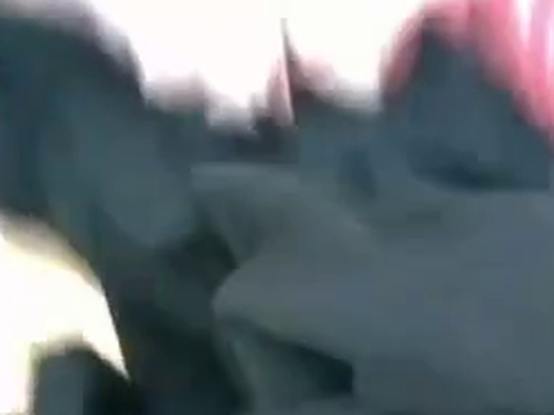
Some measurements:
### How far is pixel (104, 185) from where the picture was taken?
Approx. 326 millimetres

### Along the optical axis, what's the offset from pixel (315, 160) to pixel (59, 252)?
Approx. 51 millimetres

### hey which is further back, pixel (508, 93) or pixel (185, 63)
Pixel (185, 63)

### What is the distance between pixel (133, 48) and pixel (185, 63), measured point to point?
Approx. 24 millimetres

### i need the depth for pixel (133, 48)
Approx. 362 millimetres

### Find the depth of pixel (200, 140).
Approx. 333 millimetres

